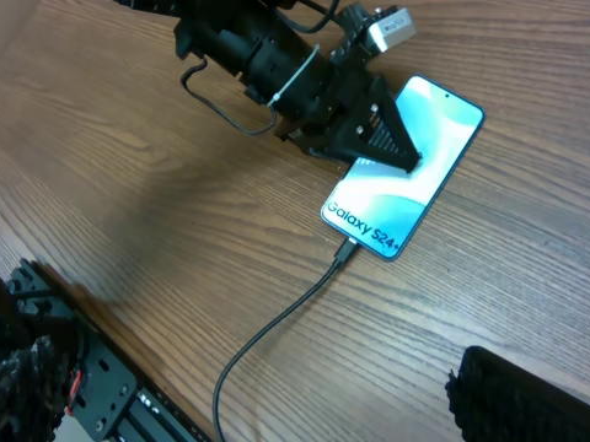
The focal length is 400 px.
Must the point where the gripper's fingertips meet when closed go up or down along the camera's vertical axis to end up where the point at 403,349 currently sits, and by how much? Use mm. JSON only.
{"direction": "down", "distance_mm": 68}

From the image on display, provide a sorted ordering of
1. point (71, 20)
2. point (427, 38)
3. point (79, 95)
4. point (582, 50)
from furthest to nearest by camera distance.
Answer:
point (71, 20)
point (79, 95)
point (427, 38)
point (582, 50)

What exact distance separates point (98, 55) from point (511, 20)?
54.7cm

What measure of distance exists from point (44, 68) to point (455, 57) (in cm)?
62.4

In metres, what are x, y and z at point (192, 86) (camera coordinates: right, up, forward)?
(-0.131, 0.171, 0.497)

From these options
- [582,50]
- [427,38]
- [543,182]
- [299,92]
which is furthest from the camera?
[427,38]

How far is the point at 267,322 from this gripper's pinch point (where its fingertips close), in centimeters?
27.9

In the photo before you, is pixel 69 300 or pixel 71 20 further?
pixel 71 20

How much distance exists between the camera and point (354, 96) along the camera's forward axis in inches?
11.78

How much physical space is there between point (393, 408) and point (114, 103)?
503 mm

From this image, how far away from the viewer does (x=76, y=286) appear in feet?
1.500

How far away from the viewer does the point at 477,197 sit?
1.122 feet

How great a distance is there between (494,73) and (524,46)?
3.5cm

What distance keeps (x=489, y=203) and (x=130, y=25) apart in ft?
1.818

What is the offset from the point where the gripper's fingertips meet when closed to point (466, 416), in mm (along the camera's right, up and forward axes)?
(47, -11, 1)

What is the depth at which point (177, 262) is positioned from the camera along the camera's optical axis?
0.421 m

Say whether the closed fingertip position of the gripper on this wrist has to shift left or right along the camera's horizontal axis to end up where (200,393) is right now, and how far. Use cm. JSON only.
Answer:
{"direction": "left", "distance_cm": 8.1}

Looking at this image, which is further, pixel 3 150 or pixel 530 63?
pixel 3 150

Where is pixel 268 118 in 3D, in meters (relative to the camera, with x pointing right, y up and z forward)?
(-0.030, 0.113, 0.440)

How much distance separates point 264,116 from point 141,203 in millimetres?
178

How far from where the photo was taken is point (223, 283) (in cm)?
39.5

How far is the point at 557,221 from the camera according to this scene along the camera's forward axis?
31.8cm

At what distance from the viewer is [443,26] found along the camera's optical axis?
0.405 m

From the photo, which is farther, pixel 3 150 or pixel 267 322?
pixel 3 150

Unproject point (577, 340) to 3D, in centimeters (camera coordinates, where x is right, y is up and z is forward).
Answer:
(19.6, -8.3, 29.0)

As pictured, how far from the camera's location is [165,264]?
426 millimetres

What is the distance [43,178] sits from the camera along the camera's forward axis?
0.541 meters
